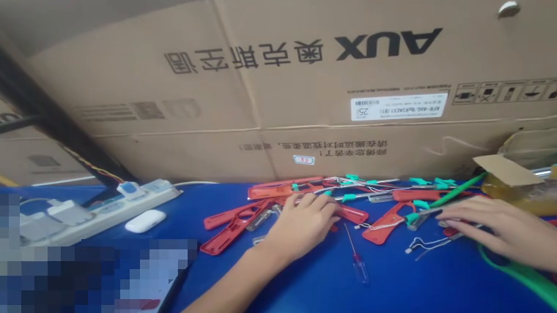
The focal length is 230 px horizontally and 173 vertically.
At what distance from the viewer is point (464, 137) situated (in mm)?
362

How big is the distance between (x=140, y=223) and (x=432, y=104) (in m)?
0.568

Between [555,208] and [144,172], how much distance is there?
2.713 ft

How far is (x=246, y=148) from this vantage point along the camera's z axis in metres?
0.498

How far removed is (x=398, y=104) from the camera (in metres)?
0.353

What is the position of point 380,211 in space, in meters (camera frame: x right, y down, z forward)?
(0.180, 0.127, 0.380)

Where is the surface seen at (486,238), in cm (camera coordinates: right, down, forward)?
(23.9, 12.5, 22.1)

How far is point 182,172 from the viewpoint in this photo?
612mm

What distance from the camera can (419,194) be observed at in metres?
0.388

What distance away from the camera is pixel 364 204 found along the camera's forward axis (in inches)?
16.06

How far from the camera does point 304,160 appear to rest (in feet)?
1.571

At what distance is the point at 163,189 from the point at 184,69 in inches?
12.43

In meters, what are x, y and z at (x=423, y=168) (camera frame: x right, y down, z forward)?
(0.291, 0.029, 0.427)

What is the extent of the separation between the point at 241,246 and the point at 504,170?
448 mm

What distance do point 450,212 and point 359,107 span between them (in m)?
0.247

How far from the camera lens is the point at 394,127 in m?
0.382

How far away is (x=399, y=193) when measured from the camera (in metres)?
0.399
